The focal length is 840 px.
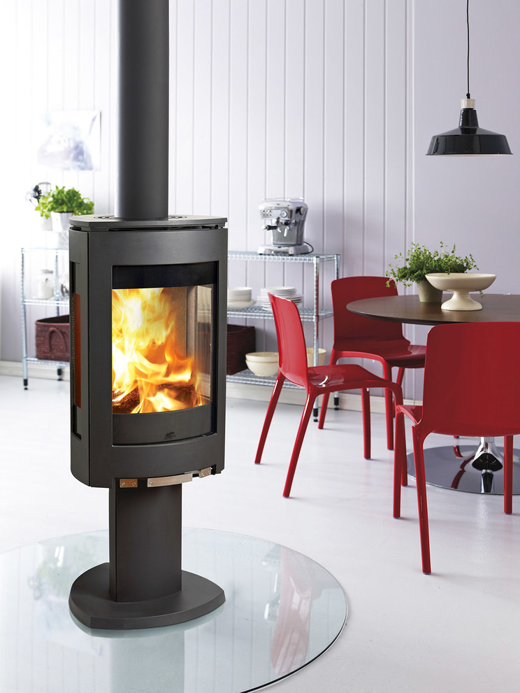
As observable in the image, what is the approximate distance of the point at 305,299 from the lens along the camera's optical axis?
5.18 meters

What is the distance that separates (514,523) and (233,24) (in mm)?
3484

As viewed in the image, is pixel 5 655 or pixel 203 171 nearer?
pixel 5 655

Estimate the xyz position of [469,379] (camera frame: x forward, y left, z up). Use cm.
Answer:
(277, -69, -11)

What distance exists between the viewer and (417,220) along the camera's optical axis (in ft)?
15.5

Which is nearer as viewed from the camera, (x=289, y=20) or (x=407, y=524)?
(x=407, y=524)

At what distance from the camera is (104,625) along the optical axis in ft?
7.50

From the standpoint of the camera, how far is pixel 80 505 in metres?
3.35

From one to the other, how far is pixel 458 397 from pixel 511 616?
2.35ft

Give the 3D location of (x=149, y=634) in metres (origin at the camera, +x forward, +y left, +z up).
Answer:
(2.26, 0.30, -0.77)

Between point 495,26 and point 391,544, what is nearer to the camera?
point 391,544

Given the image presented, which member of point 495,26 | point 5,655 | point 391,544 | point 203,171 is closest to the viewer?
point 5,655

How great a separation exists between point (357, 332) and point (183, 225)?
2.23 m

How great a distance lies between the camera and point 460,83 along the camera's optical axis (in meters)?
4.52

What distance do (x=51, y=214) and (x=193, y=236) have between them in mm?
3589

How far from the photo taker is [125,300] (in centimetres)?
223

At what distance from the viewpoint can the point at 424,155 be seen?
4.66m

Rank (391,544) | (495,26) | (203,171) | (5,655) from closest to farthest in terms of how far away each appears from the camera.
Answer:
1. (5,655)
2. (391,544)
3. (495,26)
4. (203,171)

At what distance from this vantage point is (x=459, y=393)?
2.78 m

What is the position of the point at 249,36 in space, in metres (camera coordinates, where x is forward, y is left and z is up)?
(5.10, 0.06, 1.88)

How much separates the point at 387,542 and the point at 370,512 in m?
0.32

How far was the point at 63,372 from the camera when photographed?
19.5ft

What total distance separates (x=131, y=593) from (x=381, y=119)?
3290 millimetres
